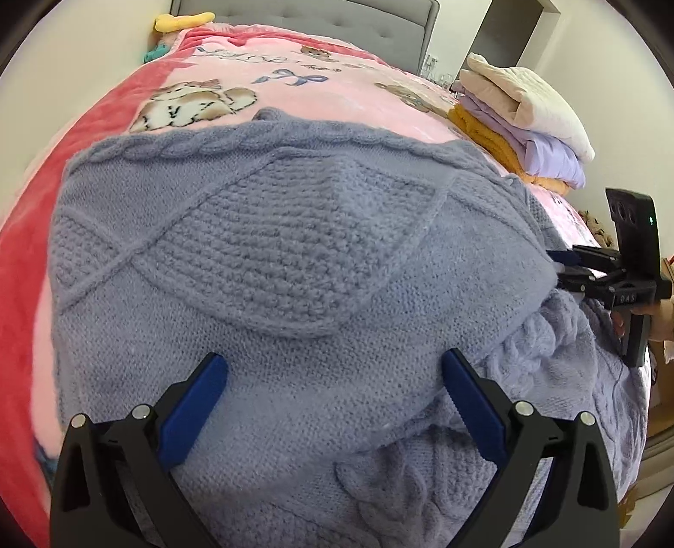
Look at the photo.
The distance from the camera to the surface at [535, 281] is 131 millimetres.
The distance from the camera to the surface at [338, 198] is 125 millimetres.
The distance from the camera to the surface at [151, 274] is 101 millimetres.
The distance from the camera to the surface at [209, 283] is 104 millimetres.
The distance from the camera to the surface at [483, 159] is 244 millimetres.
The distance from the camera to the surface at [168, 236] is 110 millimetres.
